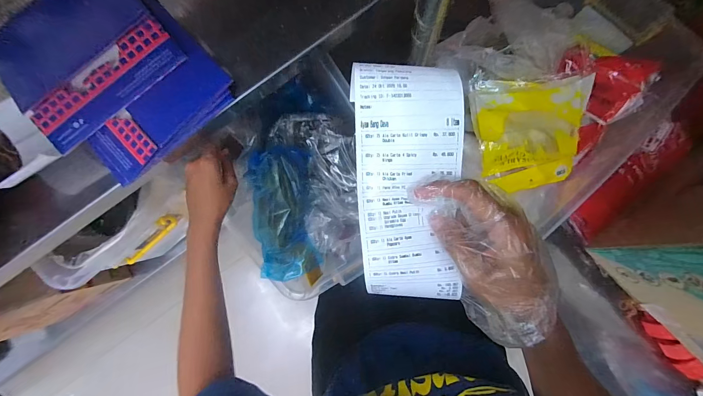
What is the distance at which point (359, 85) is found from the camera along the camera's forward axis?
22.3 centimetres

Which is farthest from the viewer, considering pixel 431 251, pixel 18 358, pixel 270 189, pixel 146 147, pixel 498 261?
pixel 18 358

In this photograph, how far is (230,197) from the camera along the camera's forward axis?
41.4cm

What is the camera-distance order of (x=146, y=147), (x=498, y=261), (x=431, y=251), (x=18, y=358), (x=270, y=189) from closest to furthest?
(x=498, y=261) < (x=431, y=251) < (x=146, y=147) < (x=270, y=189) < (x=18, y=358)

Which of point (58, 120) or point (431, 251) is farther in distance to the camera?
point (58, 120)

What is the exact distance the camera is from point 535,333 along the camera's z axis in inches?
8.43

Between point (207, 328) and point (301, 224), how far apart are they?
7.62 inches

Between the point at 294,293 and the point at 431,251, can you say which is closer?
the point at 431,251

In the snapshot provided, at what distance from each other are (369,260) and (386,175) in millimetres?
68

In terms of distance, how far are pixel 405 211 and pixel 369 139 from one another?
65 mm

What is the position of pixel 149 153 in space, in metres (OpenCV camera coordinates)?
(-0.219, -0.048, 0.330)

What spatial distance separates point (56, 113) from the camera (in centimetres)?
33.2

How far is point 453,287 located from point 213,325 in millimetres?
301

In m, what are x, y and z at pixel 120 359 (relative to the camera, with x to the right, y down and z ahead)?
(-0.648, 0.451, 0.851)

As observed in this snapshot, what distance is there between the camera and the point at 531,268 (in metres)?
0.21

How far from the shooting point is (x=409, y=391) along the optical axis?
0.36 m

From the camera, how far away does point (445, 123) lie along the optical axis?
0.719ft

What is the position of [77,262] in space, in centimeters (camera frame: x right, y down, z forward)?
(-44.0, 10.3, 48.7)

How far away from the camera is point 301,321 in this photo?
920 millimetres

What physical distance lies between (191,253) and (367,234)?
258 millimetres

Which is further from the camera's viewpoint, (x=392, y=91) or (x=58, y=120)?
(x=58, y=120)

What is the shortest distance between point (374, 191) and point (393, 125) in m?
0.05

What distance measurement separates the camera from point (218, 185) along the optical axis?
398mm
